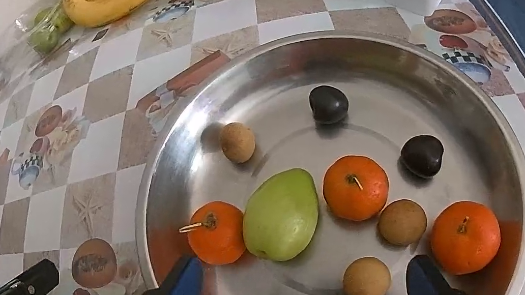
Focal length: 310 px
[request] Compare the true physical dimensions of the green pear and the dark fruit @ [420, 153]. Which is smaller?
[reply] the dark fruit
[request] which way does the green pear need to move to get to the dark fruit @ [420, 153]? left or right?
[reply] right
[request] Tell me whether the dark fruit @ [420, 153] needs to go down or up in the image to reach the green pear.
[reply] down
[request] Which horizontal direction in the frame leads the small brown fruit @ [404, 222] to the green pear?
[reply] left
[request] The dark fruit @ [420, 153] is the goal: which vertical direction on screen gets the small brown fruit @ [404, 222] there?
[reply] up
